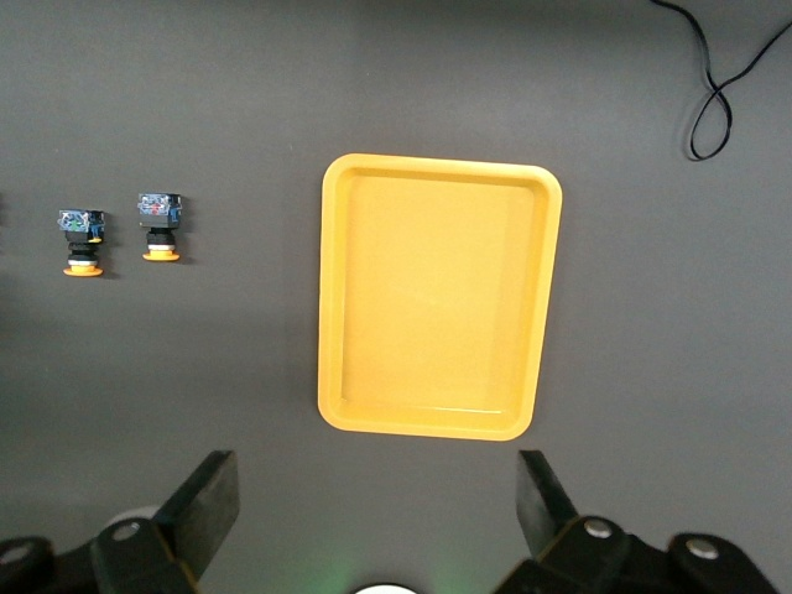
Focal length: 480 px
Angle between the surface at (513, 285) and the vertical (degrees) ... 89
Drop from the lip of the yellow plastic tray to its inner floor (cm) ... 2.6
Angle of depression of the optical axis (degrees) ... 77
